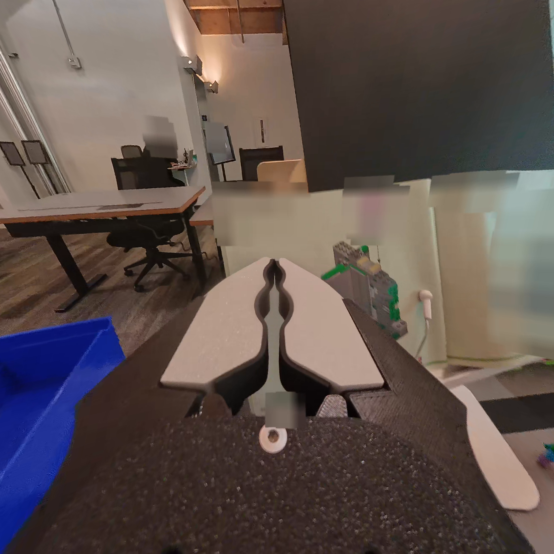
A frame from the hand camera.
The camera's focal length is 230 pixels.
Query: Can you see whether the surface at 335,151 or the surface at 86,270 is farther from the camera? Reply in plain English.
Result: Looks like the surface at 86,270.
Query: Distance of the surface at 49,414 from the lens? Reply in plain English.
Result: Close to 26.6 cm.
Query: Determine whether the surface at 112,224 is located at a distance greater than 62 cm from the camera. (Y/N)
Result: Y.
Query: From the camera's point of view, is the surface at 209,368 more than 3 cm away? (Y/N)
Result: Y.
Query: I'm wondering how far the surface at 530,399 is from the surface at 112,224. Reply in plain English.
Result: I get 189.8 cm.
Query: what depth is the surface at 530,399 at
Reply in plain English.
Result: Roughly 37.0 cm from the viewpoint.
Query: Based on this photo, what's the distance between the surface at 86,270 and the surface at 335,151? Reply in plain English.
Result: The distance is about 297.8 cm.
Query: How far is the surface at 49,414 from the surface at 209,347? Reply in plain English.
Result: 33.6 cm or so.
